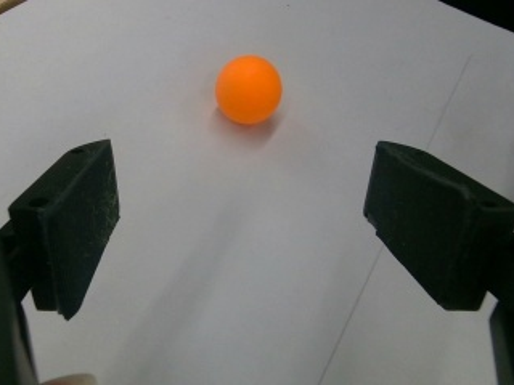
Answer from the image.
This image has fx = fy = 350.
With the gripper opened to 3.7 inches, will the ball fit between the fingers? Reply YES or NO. YES
